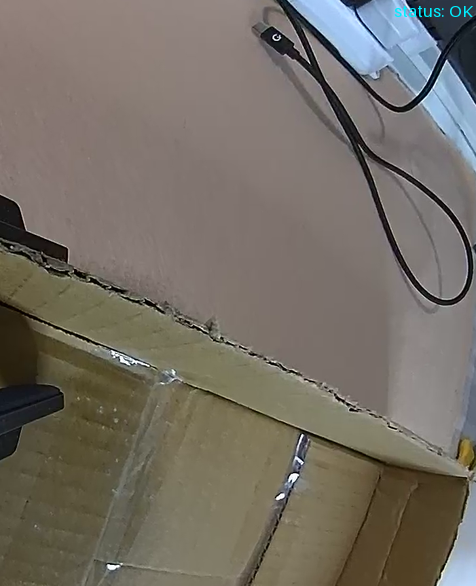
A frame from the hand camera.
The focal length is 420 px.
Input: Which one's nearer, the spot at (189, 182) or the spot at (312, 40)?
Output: spot at (189, 182)
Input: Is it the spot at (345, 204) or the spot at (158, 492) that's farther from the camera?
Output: spot at (345, 204)
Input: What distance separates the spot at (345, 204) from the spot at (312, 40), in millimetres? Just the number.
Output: 113
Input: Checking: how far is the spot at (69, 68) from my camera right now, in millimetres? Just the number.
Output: 139
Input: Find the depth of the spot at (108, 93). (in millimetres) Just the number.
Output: 148
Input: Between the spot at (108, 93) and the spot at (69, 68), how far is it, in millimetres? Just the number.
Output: 19
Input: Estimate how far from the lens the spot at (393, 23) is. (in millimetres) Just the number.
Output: 218
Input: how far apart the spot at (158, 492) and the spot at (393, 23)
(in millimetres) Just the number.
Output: 295
